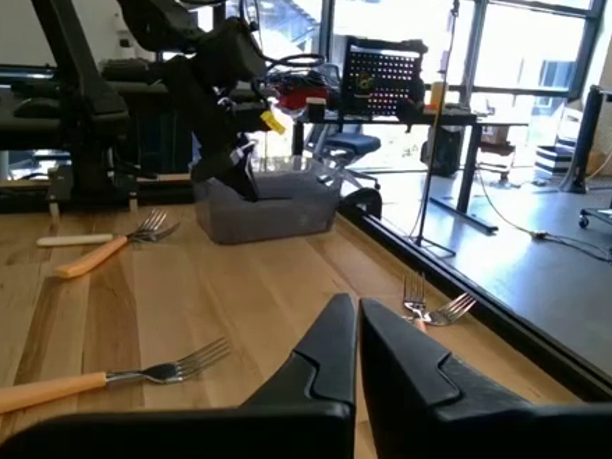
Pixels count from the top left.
How far is the spot at pixel x=215, y=278 from where the picture was taken? I need it in mm. Format: JSON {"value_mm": 509}
How far is the spot at pixel x=39, y=180 from where the picture was taken? I need it in mm. Format: JSON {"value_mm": 755}
How far is the spot at pixel x=382, y=162 from where the picture was taken? I need it in mm. Format: JSON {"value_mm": 3891}
How far is the spot at pixel x=579, y=177 from where the picture was taken? I need it in mm. Format: JSON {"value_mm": 4237}
How far is the spot at pixel x=582, y=388 from where the picture was taken? I need it in mm. Format: JSON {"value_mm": 349}
